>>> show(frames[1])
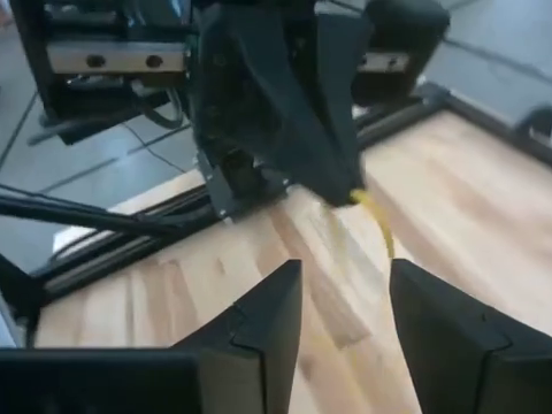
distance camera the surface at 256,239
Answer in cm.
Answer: Approx. 54.7 cm.
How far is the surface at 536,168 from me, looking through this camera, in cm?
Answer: Approx. 46.7 cm.
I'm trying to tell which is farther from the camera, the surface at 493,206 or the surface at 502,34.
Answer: The surface at 502,34.
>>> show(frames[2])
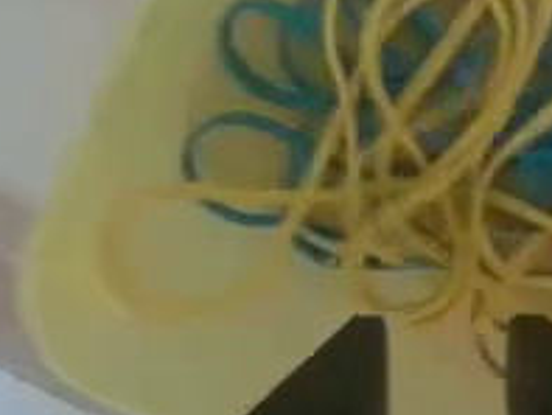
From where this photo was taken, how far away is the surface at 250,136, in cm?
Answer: Approx. 17.8 cm.
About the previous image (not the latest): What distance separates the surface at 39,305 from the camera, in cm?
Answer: Approx. 58.8 cm.
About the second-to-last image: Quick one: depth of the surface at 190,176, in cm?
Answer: Approx. 72.5 cm.
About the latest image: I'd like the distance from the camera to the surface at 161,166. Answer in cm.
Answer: Approx. 18.0 cm.
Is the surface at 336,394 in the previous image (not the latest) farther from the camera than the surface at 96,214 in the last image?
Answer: Yes.
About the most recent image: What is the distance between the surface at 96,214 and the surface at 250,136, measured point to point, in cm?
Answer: Approx. 3.6 cm.
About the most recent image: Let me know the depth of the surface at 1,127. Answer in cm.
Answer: Approx. 18.9 cm.
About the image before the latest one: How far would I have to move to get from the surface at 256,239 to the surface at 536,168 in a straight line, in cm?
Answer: Approx. 39.7 cm.
